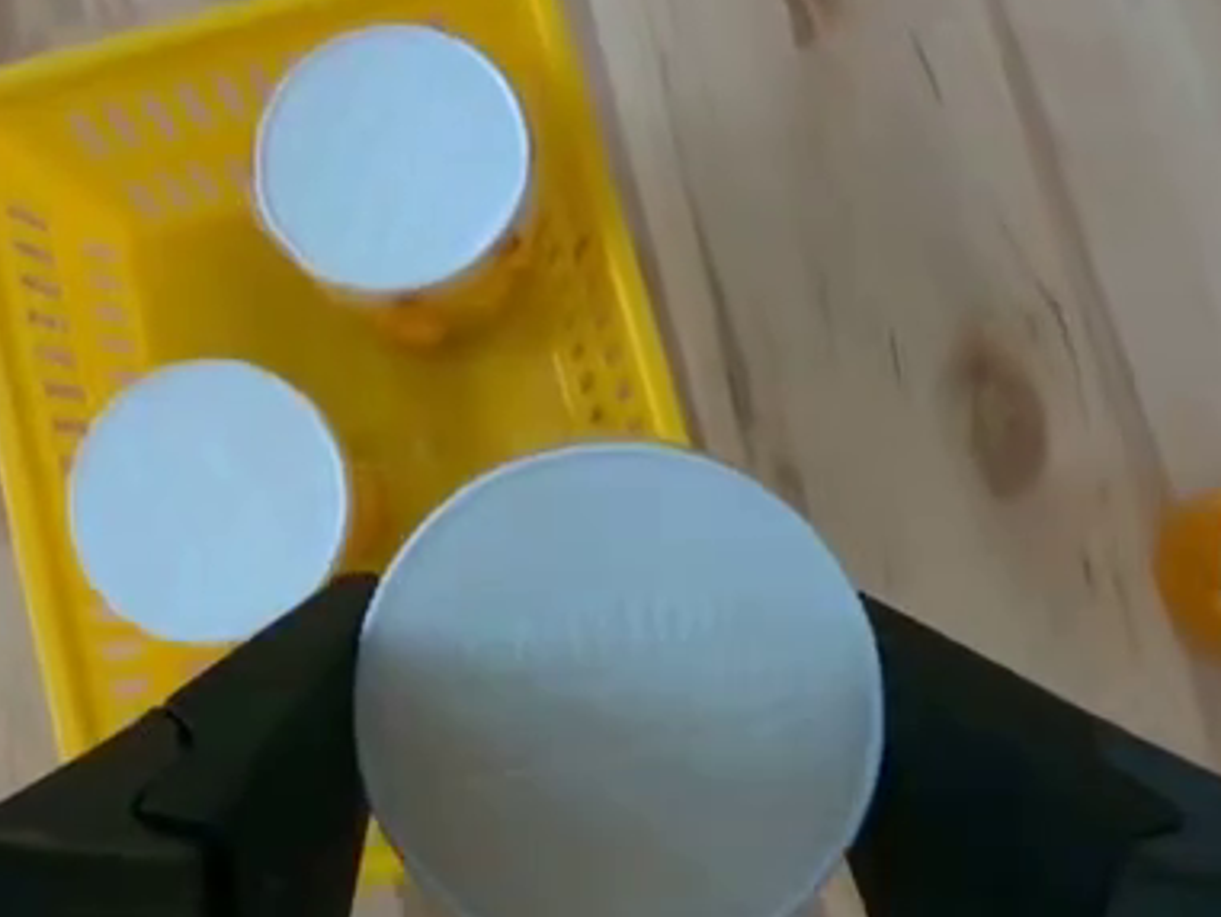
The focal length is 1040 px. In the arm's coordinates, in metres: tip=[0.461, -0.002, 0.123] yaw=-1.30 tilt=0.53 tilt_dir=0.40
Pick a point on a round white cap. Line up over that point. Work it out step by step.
Round white cap: pixel (623, 687)
Spot straight below the gripper: (609, 639)
Gap right in the image ≈ 0.001 m
Gap up in the image ≈ -0.004 m
Image right, in the arm's axes = (cos(yaw), sin(yaw)) = (cos(-1.30), sin(-1.30)) = (0.267, -0.964)
Image up, in the arm's axes = (-sin(yaw), cos(yaw)) = (0.964, 0.267)
Move = gap right × image right + gap up × image up = 0.001 × (0.267, -0.964) + (-0.004) × (0.964, 0.267) = (-0.004, -0.002) m
Target = tip + move = (0.461, -0.002) + (-0.004, -0.002) = (0.457, -0.004) m
Length of the move = √((-0.004)² + (-0.002)²) = 0.004 m
Lined up already (within 0.02 m)? 0.004 < 0.02, so yes
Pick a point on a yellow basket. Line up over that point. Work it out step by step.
Yellow basket: pixel (126, 274)
Spot straight below the gripper: (609, 639)
Gap right in the image ≈ -0.104 m
Gap up in the image ≈ 0.080 m
Image right, in the arm's axes = (cos(yaw), sin(yaw)) = (cos(-1.30), sin(-1.30)) = (0.267, -0.964)
Image up, in the arm's axes = (-sin(yaw), cos(yaw)) = (0.964, 0.267)
Move = gap right × image right + gap up × image up = -0.104 × (0.267, -0.964) + 0.080 × (0.964, 0.267) = (0.049, 0.122) m
Target = tip + move = (0.461, -0.002) + (0.049, 0.122) = (0.510, 0.120) m
Length of the move = √(0.049² + 0.122²) = 0.131 m
Lined up already (within 0.02 m)? 0.131 ≥ 0.02, so no
